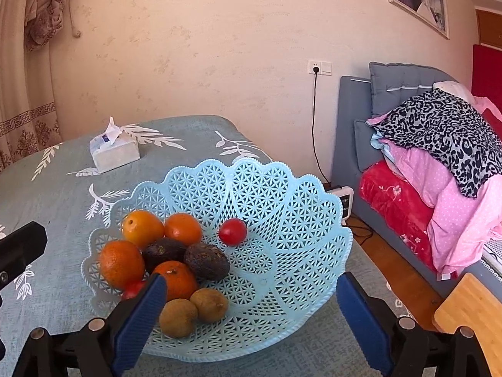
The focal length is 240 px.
The round brownish-green fruit seen at (206, 261) and the light blue lattice basket seen at (287, 268) are 0.07 m apart.
The round brownish-green fruit seen at (206, 261) measures 0.04 m across.
